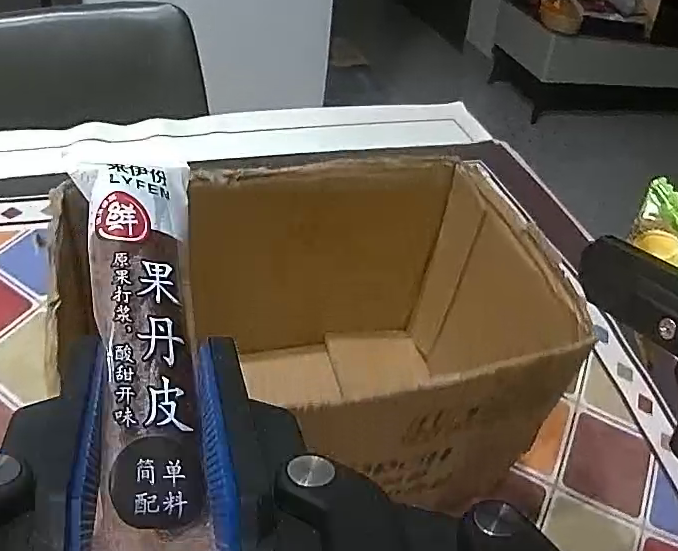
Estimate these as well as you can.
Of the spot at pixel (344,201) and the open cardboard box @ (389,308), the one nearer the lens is the spot at pixel (344,201).
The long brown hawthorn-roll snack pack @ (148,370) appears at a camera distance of 10.8 centimetres.
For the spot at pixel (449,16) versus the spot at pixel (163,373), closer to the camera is the spot at pixel (163,373).
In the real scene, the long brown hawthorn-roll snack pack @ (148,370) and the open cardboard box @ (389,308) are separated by 32.5 centimetres, point to point.
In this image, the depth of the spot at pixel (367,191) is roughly 34.7 centimetres.
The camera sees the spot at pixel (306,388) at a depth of 39.8 centimetres.
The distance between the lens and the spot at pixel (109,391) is 10.5 centimetres.
